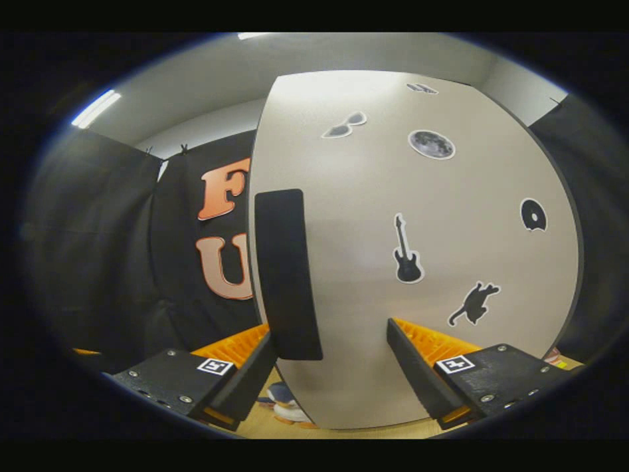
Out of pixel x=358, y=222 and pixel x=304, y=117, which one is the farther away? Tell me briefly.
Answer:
Pixel x=304, y=117 is more distant.
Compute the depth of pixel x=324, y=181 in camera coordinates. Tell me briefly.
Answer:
Pixel x=324, y=181 sits about 6.6 inches away.
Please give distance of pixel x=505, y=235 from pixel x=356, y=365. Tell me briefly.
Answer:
Around 7.6 inches, point to point.
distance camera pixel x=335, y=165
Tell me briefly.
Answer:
6.6 inches or so.
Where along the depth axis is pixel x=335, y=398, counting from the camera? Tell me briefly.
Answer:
I'd say 5.3 inches.
